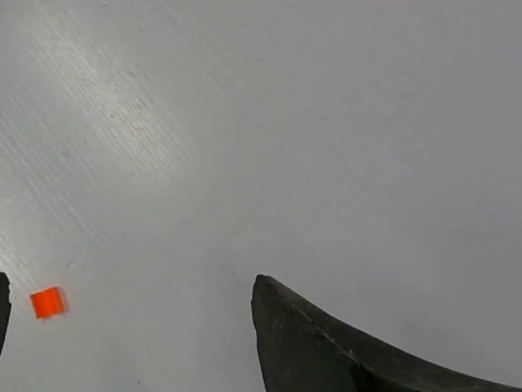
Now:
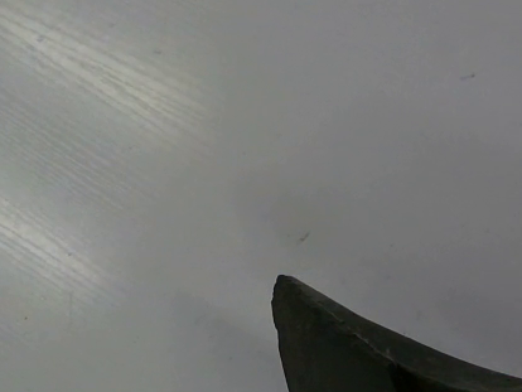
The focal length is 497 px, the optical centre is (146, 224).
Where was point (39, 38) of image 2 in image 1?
[259, 126]
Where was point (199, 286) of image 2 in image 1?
out of view
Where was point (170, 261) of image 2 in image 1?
hidden
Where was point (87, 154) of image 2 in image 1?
[265, 251]
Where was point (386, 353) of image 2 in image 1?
on the gripper
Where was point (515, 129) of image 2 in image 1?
out of view
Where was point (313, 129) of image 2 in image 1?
[480, 313]
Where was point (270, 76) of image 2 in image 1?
[459, 253]
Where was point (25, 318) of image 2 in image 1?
[138, 382]
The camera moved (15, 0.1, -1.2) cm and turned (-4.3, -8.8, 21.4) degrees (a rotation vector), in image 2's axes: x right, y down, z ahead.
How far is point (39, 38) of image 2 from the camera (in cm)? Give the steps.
Match in image 1: (259, 126)
Lens distortion: small
With the camera's turn undone = (259, 126) rotated by (4.3, 8.8, -21.4) degrees = (290, 31)
Parallax in x = 290 − 39 = 251 px
Pixels from centre = 290 − 146 = 144 px
Depth = (focal length × move right − pixels from centre × move ahead) ÷ parallax = (497 × 15 − 144 × (-1.2)) ÷ 251 = (7455 − (-172.8)) ÷ 251 = 7627.8 ÷ 251 = 30.4 cm
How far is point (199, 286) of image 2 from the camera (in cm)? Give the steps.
Match in image 1: out of view, so can't triangulate
Depth ≈ 28.9 cm
